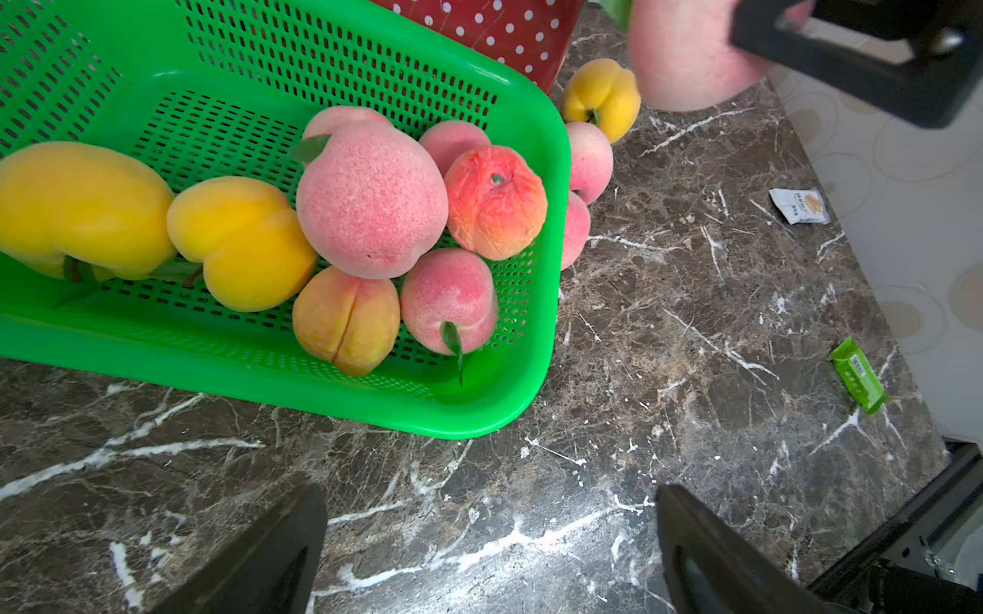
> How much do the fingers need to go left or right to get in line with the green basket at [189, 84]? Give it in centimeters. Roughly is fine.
left by 25 cm
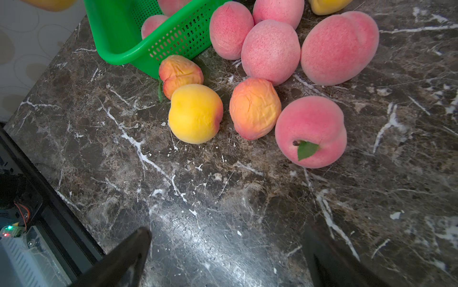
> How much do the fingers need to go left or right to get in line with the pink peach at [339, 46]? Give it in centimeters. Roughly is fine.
right by 12 cm
